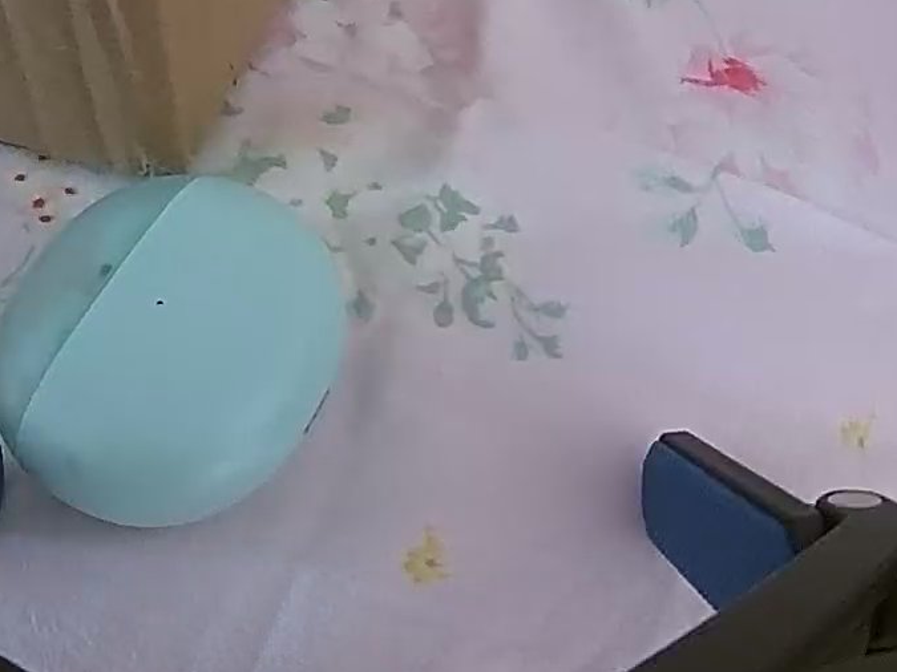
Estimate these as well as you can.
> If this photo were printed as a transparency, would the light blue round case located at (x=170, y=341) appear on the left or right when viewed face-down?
Right.
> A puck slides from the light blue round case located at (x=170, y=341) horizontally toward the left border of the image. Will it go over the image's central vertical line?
No.
